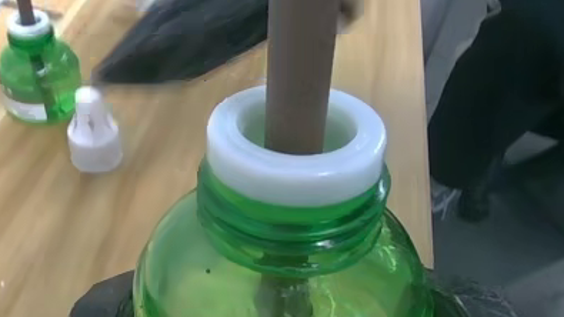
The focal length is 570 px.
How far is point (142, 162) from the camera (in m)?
0.30
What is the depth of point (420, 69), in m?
0.38
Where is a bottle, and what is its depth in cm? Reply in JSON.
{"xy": [282, 296], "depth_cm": 6.8}
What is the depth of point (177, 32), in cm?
15.6
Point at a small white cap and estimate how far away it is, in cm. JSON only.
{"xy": [94, 146], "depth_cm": 28.8}
